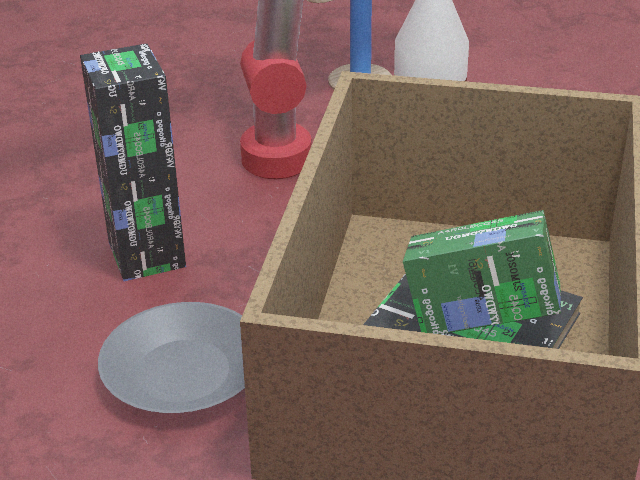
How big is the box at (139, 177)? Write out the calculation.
Real size ~ 23.2 cm
Endpoints: (120, 48), (154, 273)
Apparent size = sqrt((154 - 120)**2 + (273 - 48)**2) = 228 px
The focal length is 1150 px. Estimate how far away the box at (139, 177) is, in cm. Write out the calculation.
Distance from the camera = focal length * real size / apparent size = 1150 * 23.2 / 228 = 117.0 cm
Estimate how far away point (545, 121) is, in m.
1.134
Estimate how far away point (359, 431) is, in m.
0.888
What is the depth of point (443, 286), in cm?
100.5
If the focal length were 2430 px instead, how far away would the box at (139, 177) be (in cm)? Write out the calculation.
Distance from the camera = focal length * real size / apparent size = 2430 * 23.2 / 228 = 247.3 cm
